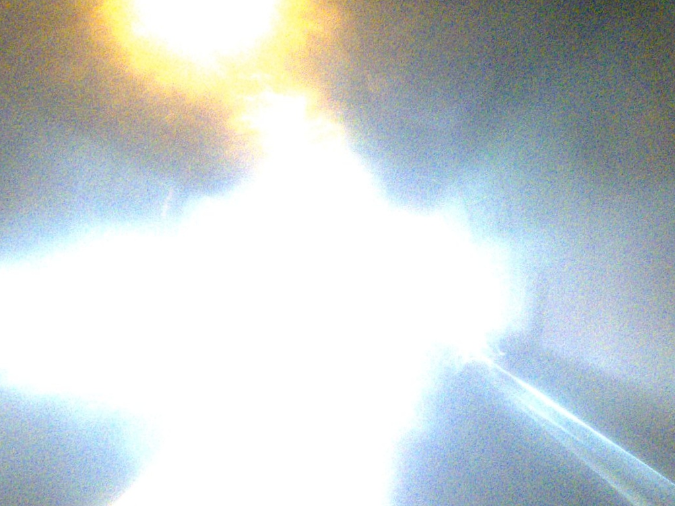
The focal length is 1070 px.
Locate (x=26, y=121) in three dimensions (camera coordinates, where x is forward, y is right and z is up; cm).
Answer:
(2032, -579, 234)

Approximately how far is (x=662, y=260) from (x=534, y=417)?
2.72 meters

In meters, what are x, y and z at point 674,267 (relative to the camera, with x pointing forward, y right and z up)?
(12.88, 4.14, -0.17)

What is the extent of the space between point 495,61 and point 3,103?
850 cm

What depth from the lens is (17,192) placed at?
2039 centimetres

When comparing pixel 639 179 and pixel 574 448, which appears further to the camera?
pixel 639 179

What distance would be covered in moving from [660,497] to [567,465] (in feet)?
5.31

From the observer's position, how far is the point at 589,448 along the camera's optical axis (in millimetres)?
9563

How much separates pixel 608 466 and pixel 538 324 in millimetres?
15080

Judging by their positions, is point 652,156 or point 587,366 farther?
point 587,366

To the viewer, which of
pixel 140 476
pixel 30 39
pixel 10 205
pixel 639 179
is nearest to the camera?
pixel 140 476

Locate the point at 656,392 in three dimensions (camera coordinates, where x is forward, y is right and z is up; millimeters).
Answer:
(12692, 3863, -1610)

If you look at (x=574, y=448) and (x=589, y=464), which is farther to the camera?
(x=574, y=448)

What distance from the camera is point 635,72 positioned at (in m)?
13.2

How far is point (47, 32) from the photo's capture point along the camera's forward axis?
15.9 metres

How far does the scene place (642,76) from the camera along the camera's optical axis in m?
13.0

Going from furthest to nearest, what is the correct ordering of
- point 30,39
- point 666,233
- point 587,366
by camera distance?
1. point 587,366
2. point 30,39
3. point 666,233

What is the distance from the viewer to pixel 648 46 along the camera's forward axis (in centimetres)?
1261

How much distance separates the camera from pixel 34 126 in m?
20.5

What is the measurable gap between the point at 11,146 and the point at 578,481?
534 inches

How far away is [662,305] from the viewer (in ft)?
43.0

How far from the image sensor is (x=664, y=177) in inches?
519

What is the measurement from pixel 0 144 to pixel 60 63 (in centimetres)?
207
